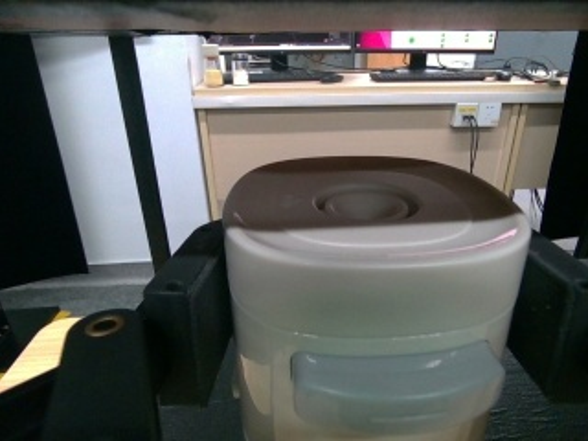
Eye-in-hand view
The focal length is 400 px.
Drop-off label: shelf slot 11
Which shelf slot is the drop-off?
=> The drop-off is shelf slot 11.
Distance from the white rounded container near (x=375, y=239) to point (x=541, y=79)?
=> ~178 centimetres
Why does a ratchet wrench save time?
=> It turns a fastener in one direction and swings back freely, so you needn't lift it off and reposition it.
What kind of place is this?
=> It looks like an office or lab with a computer desk.
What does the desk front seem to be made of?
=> Wood or wood-look board
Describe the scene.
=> A pale, rounded container with a grey tab on its front sits close to the camera, between dark gripper parts. Behind it is a light wood-coloured desk with monitors and keyboards on top. Cables hang from a socket on the desk's front.
